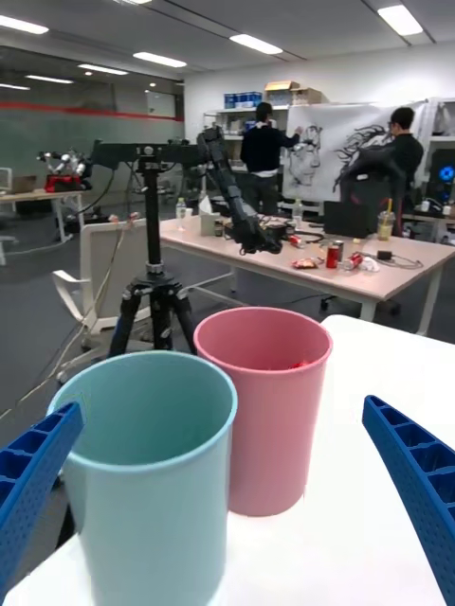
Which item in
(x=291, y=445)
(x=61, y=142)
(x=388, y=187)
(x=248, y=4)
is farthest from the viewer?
(x=61, y=142)

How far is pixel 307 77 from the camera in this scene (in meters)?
6.742

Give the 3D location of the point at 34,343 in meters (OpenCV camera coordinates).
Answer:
(-1.347, 0.269, 2.609)

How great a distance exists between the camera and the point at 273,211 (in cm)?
488.8

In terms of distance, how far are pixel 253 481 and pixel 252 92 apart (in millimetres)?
7865

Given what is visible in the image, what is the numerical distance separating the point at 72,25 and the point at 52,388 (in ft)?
18.083

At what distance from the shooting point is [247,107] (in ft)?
22.743

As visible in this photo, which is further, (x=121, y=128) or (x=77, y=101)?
(x=121, y=128)

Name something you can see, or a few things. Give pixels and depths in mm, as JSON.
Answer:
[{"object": "pink bin", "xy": [263, 416], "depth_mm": 396}]

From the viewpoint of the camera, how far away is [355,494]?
1.631 feet

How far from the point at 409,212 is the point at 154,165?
3147mm

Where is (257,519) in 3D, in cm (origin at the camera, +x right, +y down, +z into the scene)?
(4.0, 27.1, 46.7)

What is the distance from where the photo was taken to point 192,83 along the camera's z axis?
7.807 m

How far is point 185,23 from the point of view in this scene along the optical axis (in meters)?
5.110

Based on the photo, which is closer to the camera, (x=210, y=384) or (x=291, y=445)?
(x=210, y=384)

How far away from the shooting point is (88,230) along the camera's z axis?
1.727 metres

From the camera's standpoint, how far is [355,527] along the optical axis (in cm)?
45.4

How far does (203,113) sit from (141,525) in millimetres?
8739
